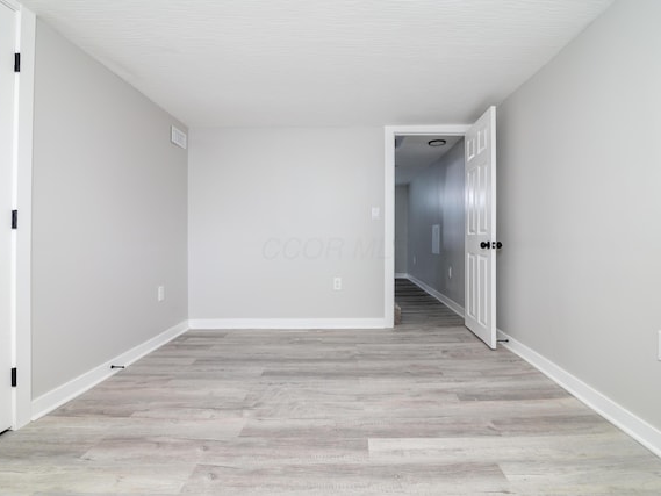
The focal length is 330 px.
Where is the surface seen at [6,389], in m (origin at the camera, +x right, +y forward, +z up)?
(-1.53, 1.60, -0.67)

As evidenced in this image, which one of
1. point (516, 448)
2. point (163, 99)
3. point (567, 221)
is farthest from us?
point (163, 99)

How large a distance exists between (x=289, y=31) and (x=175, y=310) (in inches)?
103

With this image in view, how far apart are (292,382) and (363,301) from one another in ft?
4.87

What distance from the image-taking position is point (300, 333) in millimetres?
3281

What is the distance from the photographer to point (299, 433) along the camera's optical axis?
1571 millimetres

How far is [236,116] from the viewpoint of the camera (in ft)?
10.3

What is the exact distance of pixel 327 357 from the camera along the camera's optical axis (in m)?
2.63

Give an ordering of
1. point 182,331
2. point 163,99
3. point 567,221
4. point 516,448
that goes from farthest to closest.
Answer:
point 182,331 > point 163,99 > point 567,221 > point 516,448

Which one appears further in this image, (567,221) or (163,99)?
(163,99)

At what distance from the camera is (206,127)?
11.3ft

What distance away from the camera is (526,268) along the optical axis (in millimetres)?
2493

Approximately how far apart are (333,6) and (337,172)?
72.8 inches

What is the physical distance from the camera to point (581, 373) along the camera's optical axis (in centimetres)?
190

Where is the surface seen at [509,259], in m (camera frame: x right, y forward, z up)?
(1.49, 2.76, -0.10)

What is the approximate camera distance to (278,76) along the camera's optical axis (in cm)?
235

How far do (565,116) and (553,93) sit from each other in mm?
222

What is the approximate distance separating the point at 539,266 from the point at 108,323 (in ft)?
9.86

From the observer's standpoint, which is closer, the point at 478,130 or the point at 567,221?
the point at 567,221

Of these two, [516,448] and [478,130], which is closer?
[516,448]

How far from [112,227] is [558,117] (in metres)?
3.04

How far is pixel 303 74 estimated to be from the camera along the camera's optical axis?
7.64ft

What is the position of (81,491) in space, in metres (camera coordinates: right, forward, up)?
(-0.90, 1.23, -0.89)
